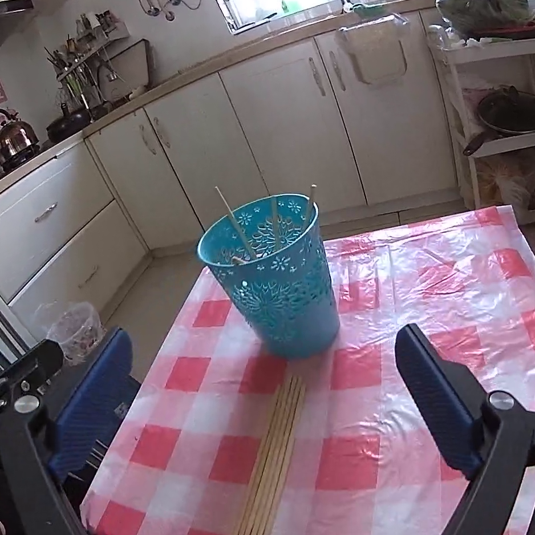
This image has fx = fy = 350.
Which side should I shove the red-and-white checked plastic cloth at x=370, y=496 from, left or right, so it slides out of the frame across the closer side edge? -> left
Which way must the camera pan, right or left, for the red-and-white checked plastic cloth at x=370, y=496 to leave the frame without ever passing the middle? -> left
